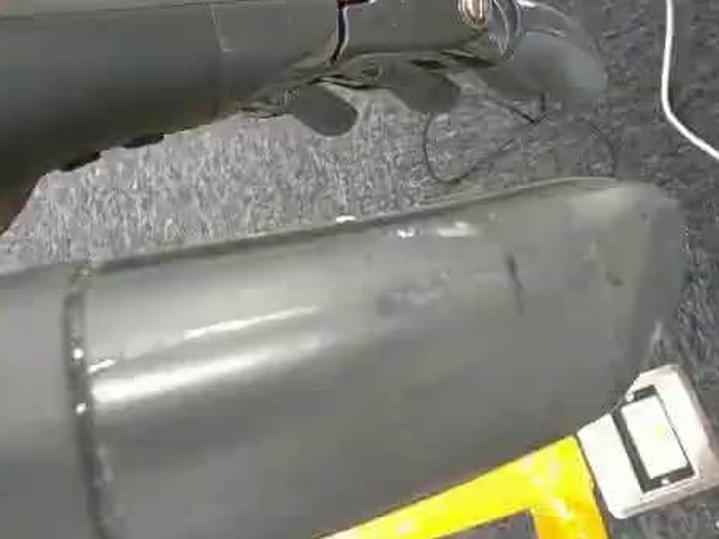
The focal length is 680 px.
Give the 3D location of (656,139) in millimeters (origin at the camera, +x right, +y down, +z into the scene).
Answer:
(285, -124, 620)

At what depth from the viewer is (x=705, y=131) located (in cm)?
60.7

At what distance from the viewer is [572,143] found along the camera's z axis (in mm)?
645

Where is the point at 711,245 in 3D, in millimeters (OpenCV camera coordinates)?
(312, -21, 569)

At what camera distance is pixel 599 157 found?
0.63m

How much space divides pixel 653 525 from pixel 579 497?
0.06 meters

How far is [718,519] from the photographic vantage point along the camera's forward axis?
19.54 inches

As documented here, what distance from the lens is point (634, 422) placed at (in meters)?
0.54

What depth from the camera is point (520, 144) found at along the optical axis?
660 millimetres

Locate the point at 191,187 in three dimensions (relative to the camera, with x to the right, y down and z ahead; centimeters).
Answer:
(-17.6, -8.8, 75.3)

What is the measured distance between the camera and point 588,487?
0.54 metres

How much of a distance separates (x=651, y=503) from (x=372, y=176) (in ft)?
1.30

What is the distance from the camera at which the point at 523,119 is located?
2.197ft

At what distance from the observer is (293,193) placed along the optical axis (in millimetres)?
716
